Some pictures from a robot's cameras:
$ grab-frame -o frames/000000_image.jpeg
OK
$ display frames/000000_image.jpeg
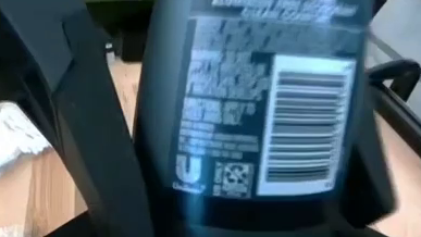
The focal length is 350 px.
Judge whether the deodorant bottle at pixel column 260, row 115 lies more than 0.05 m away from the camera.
Yes
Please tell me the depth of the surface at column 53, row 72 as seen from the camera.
0.063 m
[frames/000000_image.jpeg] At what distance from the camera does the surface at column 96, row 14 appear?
0.114 m
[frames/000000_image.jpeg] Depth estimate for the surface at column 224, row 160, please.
0.063 m
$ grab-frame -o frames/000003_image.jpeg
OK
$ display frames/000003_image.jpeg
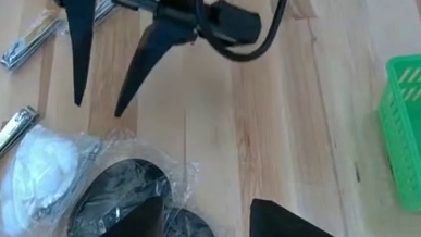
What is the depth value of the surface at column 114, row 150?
0.307 m
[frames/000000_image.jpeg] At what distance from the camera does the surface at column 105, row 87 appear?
0.065 m
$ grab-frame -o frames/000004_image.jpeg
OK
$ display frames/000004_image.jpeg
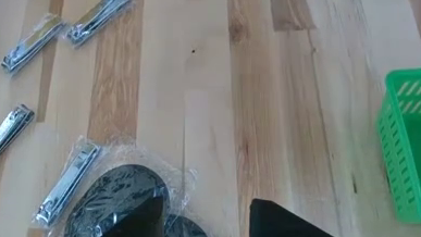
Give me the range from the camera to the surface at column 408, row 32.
0.360 m
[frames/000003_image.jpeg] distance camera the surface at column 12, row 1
0.387 m
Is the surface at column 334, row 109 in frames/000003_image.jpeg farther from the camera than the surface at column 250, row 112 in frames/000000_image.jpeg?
Yes
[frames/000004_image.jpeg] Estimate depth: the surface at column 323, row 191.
0.292 m
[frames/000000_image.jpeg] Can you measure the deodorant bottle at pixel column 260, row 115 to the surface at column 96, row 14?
0.077 m
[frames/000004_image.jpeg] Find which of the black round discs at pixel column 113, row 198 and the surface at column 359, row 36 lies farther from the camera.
The surface at column 359, row 36
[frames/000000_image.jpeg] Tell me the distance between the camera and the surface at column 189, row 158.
0.064 m
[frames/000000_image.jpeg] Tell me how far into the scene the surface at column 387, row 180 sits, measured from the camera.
0.074 m
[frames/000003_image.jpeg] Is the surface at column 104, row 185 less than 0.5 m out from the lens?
Yes
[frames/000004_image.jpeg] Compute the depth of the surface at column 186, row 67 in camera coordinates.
0.346 m
